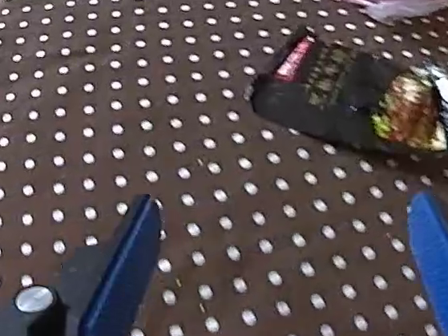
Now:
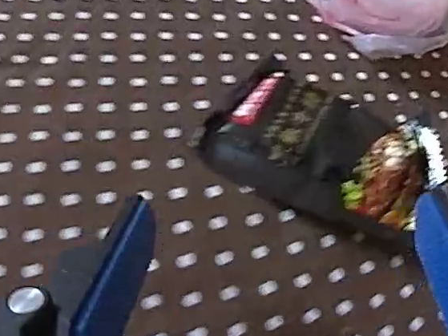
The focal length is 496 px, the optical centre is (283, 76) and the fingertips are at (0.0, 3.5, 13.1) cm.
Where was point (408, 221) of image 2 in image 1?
[431, 142]
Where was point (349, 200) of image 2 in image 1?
[379, 131]
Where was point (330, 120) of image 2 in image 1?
[356, 72]
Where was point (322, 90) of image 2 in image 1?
[347, 47]
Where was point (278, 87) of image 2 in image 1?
[310, 49]
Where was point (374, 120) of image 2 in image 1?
[393, 69]
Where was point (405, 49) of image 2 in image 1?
[413, 12]
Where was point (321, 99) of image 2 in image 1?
[347, 54]
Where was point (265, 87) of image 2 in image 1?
[300, 50]
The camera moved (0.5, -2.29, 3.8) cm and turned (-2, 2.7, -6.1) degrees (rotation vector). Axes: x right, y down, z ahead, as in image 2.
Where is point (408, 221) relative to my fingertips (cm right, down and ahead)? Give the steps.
Same point in image 1: (431, 142)
Lens distortion: noticeable, but triangulation still works here
With the camera's turn undone = (431, 142) rotated by (2, -2.7, 6.1) degrees = (399, 138)
Disparity in y = 138 - 221 = -83 px
Pixels from centre = 138 - 76 = 62 px
Depth = (focal length * move down - pixels from centre * move ahead) / disparity = (496 * (-2.29) - 62 * 3.8) / (-83) = (-1135.84 - 235.6) / (-83) = -1371.44 / (-83) = 16.5 cm
Right of the camera: about 4.4 cm
Down from the camera: about 5.1 cm
Offset = (right, down, depth) - fingertips = (4.4, 5.1, 16.5) - (0.0, 3.5, 13.1) = (4.4, 1.6, 3.4) cm
Between the fingers? no
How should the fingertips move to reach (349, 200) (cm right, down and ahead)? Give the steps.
Same point in image 1: (379, 131)
Lens distortion: small
With the camera's turn undone = (379, 131) rotated by (2, -2.7, 6.1) degrees = (349, 122)
Disparity in y = 122 - 200 = -78 px
Pixels from centre = 122 - 76 = 46 px
Depth = (focal length * move down - pixels from centre * move ahead) / disparity = (496 * (-2.29) - 46 * 3.8) / (-78) = (-1135.84 - 174.8) / (-78) = -1310.64 / (-78) = 16.8 cm
Right of the camera: about 2.3 cm
Down from the camera: about 4.4 cm
Offset = (right, down, depth) - fingertips = (2.3, 4.4, 16.8) - (0.0, 3.5, 13.1) = (2.3, 0.9, 3.7) cm
Between the fingers? no
